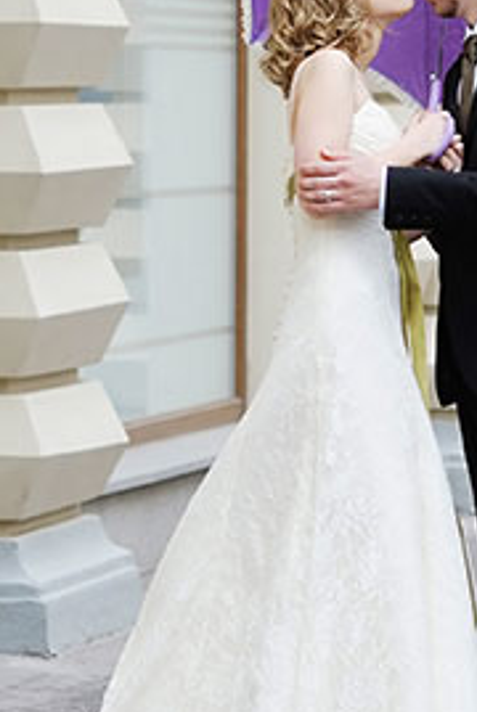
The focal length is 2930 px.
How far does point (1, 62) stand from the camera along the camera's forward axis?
7.73 metres

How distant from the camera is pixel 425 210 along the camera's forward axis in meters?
5.47

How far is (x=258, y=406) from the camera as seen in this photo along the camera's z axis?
578cm

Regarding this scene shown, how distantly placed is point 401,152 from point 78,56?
251 cm

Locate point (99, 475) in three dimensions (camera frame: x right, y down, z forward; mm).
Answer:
(-391, 335, 8268)

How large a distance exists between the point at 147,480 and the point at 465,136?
359 centimetres

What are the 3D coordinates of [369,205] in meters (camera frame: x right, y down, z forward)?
(0.25, -0.29, 5.56)

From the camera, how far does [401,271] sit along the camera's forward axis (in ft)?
19.3

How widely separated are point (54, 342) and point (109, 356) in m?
1.73

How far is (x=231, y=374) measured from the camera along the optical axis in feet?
35.0

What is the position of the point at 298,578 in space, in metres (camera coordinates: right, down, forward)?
(0.11, 0.43, 5.66)

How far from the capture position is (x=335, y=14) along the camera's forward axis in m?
5.70

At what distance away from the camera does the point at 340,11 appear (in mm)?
5701

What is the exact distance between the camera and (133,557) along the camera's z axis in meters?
8.75

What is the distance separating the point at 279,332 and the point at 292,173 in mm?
328

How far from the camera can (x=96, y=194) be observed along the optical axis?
26.5 ft
